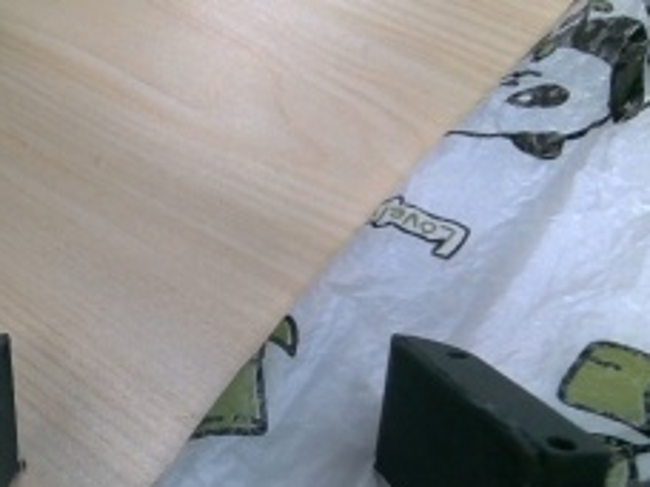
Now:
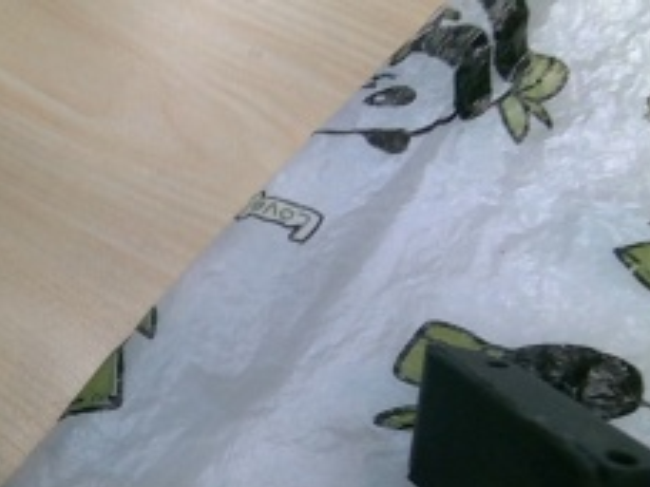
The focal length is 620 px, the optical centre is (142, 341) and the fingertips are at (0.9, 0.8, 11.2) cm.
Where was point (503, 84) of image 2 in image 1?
out of view
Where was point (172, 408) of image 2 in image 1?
[313, 437]
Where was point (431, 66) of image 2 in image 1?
[584, 63]
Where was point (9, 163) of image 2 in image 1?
[115, 157]
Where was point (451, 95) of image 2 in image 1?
[606, 95]
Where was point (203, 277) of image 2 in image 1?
[338, 290]
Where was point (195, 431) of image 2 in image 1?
[337, 463]
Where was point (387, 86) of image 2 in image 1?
[533, 84]
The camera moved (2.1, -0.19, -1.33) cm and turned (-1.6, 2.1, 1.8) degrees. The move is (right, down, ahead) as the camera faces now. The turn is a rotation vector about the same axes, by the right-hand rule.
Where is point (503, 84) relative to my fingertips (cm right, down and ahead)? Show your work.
Match in image 1: out of view, so can't triangulate
Depth ≈ 16.6 cm
Right of the camera ≈ 9.8 cm
Down from the camera ≈ -7.0 cm
From the fingertips = (right, down, depth) - fingertips = (9.8, -7.0, 16.6) - (0.9, 0.8, 11.2) = (8.9, -7.8, 5.4) cm
Would the fingertips close on that exact spot? no
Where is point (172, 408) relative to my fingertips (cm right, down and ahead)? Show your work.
Match in image 1: (313, 437)
Lens distortion: small
Without the rotation = (313, 437) rotated by (1.6, -2.1, -1.8) degrees = (291, 414)
Disparity in x = 291 - 172 = 119 px
Pixels from centre = 291 - 142 = 149 px
Depth = (focal length · move right - pixels from centre · move ahead) / disparity = (620 · 2.1 - 149 · (-1.33)) / 119 = (1302 - (-198.17)) / 119 = 1500.17 / 119 = 12.6 cm
Right of the camera = (x - centre x) · depth / focal length = (172 - 142) · 12.6 / 620 = 0.6 cm
Down from the camera = (y - centre y) · depth / focal length = (408 - 341) · 12.6 / 620 = 1.4 cm
From the fingertips = (right, down, depth) - fingertips = (0.6, 1.4, 12.6) - (0.9, 0.8, 11.2) = (-0.3, 0.6, 1.4) cm
Would the fingertips close on that exact spot? maybe
